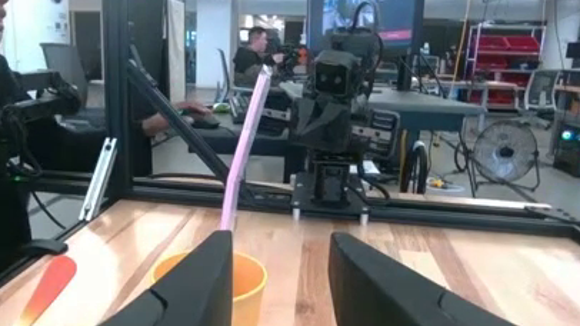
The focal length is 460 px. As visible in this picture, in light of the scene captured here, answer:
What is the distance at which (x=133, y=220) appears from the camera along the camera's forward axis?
0.673 m

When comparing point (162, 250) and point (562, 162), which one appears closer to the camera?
point (162, 250)

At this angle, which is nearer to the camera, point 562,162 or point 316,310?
point 316,310

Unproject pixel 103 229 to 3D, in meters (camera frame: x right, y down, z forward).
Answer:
(-0.264, 0.094, 0.634)

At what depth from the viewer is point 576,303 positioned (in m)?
0.540

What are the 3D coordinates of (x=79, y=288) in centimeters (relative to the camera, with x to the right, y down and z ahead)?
(-22.5, 13.4, 47.3)

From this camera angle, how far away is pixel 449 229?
74.2 cm

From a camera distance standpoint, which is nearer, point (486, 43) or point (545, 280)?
point (545, 280)

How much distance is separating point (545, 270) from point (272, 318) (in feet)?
1.218

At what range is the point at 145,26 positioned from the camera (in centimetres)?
341.9

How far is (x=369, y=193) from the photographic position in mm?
813

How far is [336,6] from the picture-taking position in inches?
51.28

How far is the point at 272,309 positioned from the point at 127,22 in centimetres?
48.0

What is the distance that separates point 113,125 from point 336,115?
369 mm

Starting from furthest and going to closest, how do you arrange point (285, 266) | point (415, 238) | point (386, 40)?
point (386, 40) > point (415, 238) > point (285, 266)

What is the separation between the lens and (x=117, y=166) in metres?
0.741

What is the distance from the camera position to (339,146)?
58.0 centimetres

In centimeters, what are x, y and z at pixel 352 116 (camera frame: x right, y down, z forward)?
(7.5, -5.8, 59.8)

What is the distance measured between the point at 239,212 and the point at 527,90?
191.59 inches

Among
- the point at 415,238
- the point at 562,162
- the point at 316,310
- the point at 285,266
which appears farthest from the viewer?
the point at 562,162

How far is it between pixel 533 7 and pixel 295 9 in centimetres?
239.6

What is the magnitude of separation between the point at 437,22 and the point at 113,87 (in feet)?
15.133

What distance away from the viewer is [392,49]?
3.420 ft
